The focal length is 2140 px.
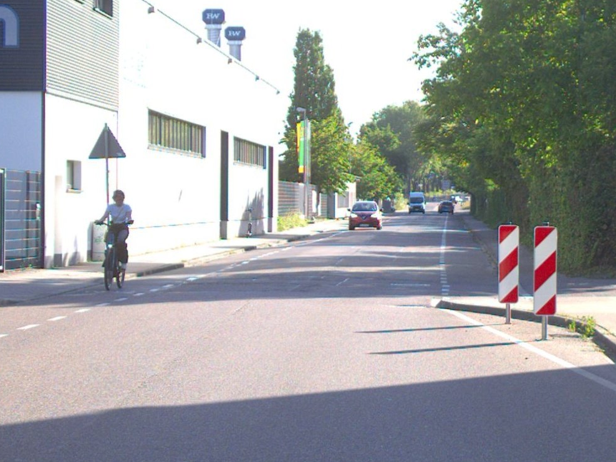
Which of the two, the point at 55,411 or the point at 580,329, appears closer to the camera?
the point at 55,411

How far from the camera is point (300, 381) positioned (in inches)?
725

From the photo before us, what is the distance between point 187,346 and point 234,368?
272 centimetres

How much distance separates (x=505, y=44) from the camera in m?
49.8

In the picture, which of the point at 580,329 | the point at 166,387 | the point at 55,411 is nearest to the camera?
the point at 55,411

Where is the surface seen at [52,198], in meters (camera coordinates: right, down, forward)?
(-5.57, -0.70, 46.79)

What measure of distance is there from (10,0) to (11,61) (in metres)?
1.34

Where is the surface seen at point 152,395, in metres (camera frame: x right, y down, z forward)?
(-1.23, 1.29, 16.92)

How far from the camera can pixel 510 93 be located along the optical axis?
50.9m

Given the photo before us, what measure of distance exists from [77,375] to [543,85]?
1208 inches

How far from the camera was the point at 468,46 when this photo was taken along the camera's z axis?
5016 cm

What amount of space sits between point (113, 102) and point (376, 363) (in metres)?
33.7

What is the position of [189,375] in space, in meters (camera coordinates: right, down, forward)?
(-1.04, 1.26, 18.81)

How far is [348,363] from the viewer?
20.4 m

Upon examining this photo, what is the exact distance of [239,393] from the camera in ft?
56.2

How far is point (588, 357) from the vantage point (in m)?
21.9

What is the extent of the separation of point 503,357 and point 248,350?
8.53 feet

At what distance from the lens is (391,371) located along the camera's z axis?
19.7 meters

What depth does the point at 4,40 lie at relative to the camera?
4690 centimetres

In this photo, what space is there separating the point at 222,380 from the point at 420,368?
2.54 metres

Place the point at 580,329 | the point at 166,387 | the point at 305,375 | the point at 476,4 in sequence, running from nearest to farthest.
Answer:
the point at 166,387, the point at 305,375, the point at 580,329, the point at 476,4

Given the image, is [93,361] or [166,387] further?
[93,361]

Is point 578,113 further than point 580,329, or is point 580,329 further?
point 578,113
